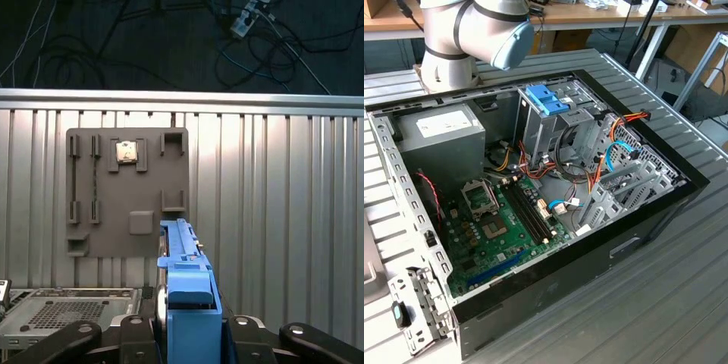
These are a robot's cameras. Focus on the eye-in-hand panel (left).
1. Judging from the image, how far is the square chip at [127, 151] from the disk at [186, 291]?
[a] 16.1 inches [b] 10.1 inches
a
2. Can you tell me whether the square chip at [127, 151] or pixel [261, 64] is closer to the camera?
[a] pixel [261, 64] [b] the square chip at [127, 151]
b
3. I'd like to know which is nearer the camera: the disk at [186, 291] or the flat grey tray at [126, 190].
[a] the disk [b] the flat grey tray
a
4. What's the range from the camera to pixel [220, 130]?
[a] 20.8 inches [b] 9.1 inches [c] 6.0 inches [d] 13.8 inches
a
5. Using depth, how far is the flat grey tray at [126, 190] from the ribbed metal table at [295, 227]?
[a] 11.8 inches [b] 35.1 inches [c] 16.9 inches [d] 24.4 inches
a
6. Say which is more distant from the camera: the ribbed metal table at [295, 227] or the computer case at [47, 313].
[a] the ribbed metal table [b] the computer case
a
